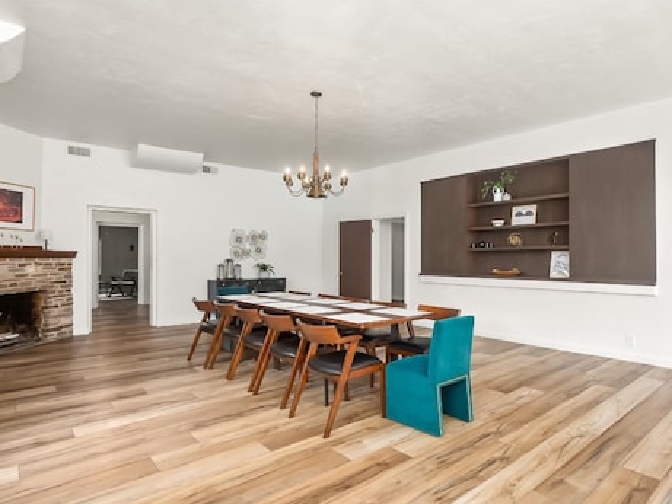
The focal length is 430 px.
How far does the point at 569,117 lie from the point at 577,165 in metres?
0.57

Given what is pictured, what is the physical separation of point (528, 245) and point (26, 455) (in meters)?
5.42

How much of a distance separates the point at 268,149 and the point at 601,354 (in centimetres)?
528

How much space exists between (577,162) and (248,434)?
15.0 feet

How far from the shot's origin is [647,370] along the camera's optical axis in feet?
13.3

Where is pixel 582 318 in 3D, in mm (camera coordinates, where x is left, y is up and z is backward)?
(-2934, -788, -4887)

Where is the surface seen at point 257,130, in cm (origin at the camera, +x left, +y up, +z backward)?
(99, 158, -577)

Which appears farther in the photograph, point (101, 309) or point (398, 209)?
point (101, 309)

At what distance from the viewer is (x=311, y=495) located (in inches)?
85.5

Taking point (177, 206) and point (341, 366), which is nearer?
point (341, 366)

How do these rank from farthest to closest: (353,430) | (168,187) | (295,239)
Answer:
(295,239), (168,187), (353,430)

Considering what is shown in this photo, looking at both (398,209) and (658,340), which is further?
(398,209)

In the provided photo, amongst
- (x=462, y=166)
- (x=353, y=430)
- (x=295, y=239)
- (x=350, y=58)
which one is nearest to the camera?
(x=353, y=430)

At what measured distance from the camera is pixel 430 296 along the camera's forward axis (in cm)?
678

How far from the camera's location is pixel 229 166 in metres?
8.03

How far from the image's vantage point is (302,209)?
29.2 ft

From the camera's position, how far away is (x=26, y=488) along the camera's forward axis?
238 cm

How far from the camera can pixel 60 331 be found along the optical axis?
20.8 ft

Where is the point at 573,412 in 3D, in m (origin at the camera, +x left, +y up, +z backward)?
(-1.76, -1.19, -3.05)

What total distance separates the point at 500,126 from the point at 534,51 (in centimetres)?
199

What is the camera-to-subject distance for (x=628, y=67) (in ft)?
11.5

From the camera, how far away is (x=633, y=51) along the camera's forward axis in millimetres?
3234

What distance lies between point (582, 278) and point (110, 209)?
680cm
